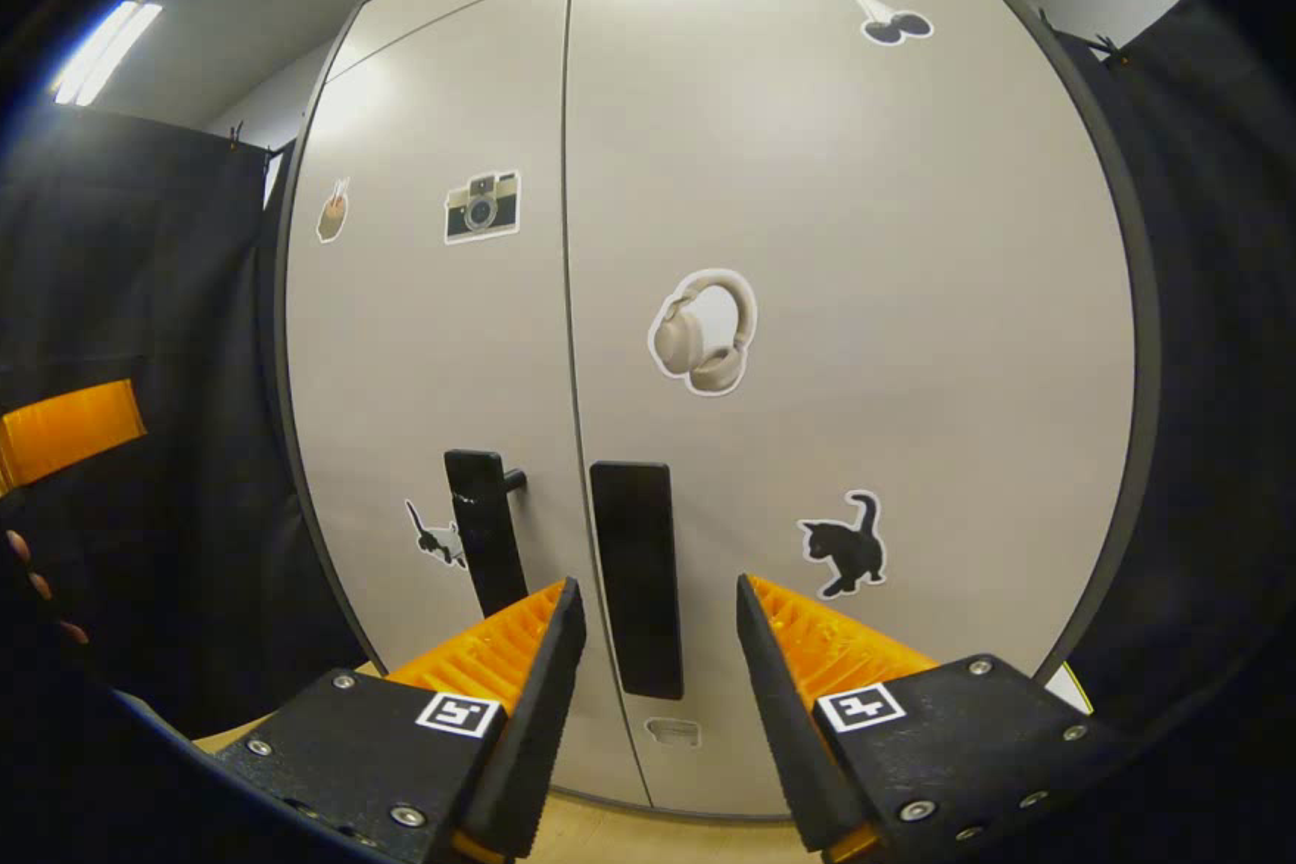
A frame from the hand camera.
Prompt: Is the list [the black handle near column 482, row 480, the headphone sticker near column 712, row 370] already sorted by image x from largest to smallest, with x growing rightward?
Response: no

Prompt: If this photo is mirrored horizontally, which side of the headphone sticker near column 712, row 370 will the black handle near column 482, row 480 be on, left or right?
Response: right

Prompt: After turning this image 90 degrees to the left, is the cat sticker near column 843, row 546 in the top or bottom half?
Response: top

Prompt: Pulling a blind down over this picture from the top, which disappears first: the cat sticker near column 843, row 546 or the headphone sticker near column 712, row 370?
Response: the headphone sticker

